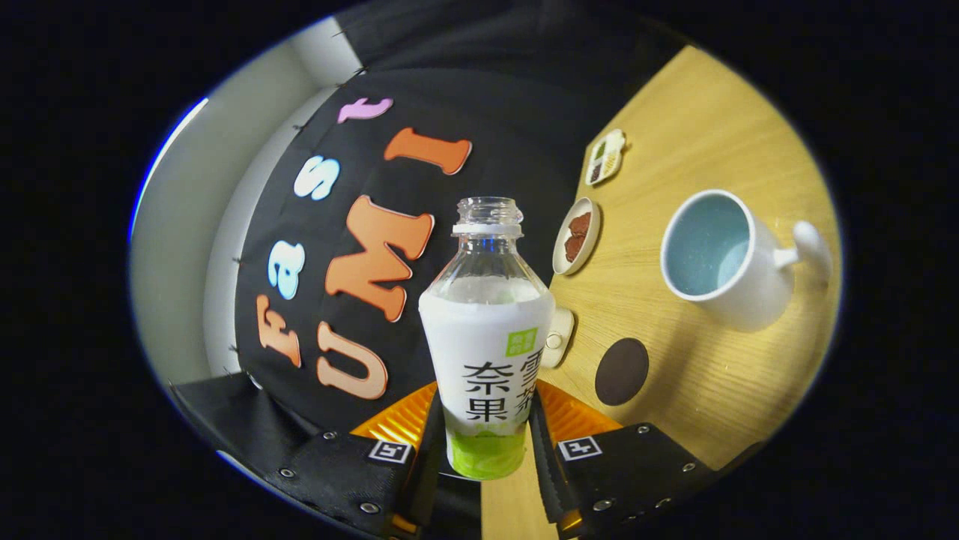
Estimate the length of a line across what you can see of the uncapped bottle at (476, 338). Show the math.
Physical span ≈ 4.9 cm
Edges: (429, 348), (550, 325)
Span in the image = √((550 - 429)² + (348 - 325)²) = 123 px
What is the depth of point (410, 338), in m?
0.67
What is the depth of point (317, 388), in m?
0.68
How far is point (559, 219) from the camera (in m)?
0.68
